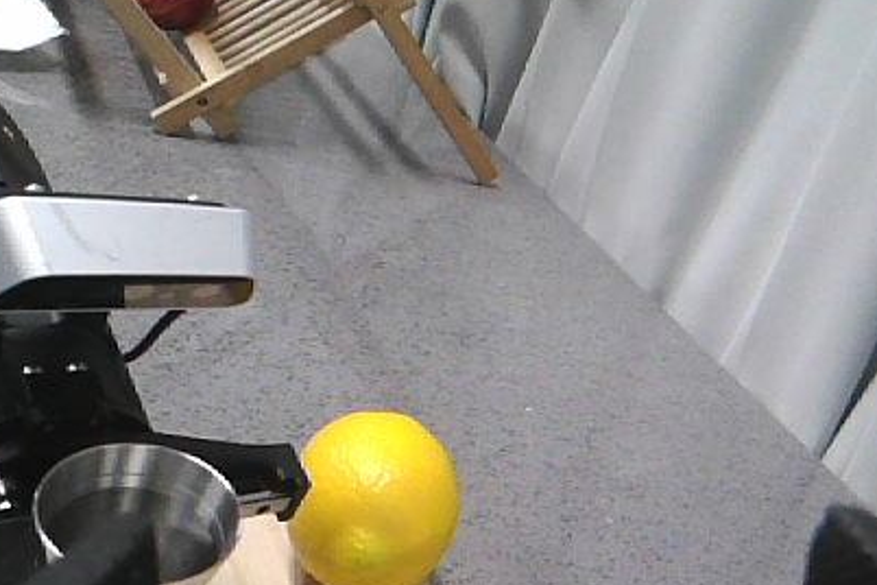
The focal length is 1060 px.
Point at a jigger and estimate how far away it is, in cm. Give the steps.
Pixel: (110, 481)
Endpoints: (54, 466), (218, 566)
Size in pixels = √((218 − 54)² + (566 − 466)²) = 192 px
Real size ≈ 4.7 cm
Distance = focal length × real size / size in pixels = 1060 × 4.7 / 192 = 25.9 cm
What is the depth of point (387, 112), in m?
1.021
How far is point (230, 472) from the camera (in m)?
0.328
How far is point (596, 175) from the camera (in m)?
0.896
